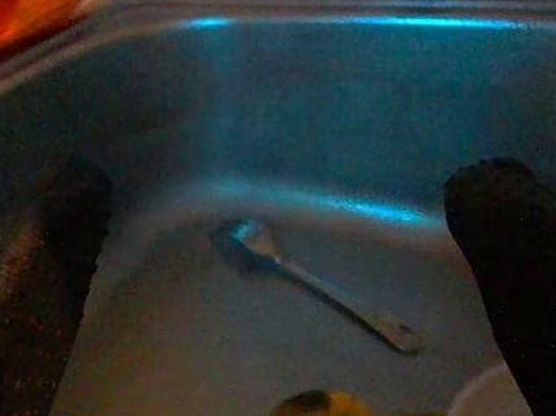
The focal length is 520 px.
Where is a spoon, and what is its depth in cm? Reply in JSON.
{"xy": [245, 244], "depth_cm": 41.9}
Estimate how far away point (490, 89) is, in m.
0.35
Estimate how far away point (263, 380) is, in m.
0.33
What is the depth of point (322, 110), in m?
0.41
